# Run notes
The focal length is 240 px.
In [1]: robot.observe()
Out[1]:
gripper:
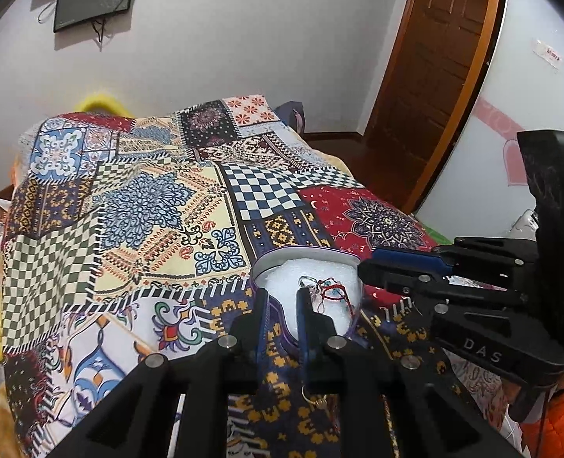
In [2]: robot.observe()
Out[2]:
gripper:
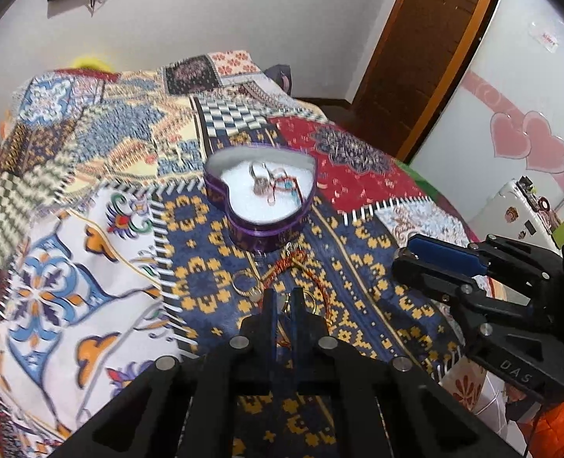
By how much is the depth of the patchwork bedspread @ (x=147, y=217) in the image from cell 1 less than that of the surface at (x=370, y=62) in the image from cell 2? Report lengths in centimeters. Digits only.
134.7

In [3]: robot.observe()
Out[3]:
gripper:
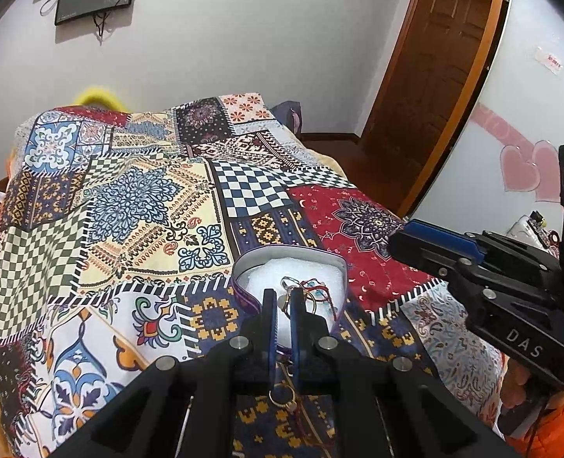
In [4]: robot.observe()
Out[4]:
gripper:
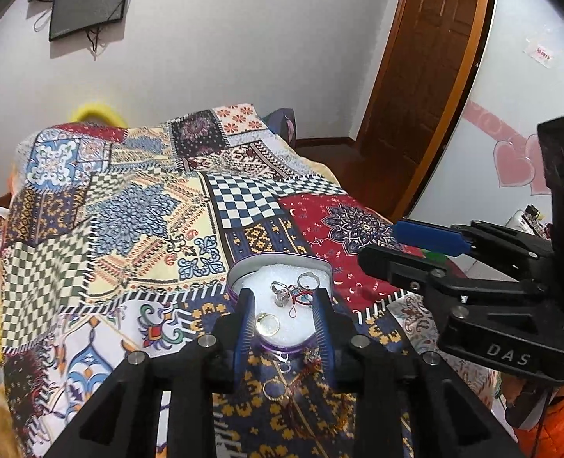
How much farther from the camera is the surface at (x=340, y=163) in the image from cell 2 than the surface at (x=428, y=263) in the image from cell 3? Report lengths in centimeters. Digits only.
16.1

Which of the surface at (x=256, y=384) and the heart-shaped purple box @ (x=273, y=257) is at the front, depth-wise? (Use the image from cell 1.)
surface at (x=256, y=384)

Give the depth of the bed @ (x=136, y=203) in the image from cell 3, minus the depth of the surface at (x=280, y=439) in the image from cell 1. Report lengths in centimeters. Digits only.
12.2

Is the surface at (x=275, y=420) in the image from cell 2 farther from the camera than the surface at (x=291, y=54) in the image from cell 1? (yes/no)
No.

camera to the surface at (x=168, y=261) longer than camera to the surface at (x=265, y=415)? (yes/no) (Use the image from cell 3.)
Yes.

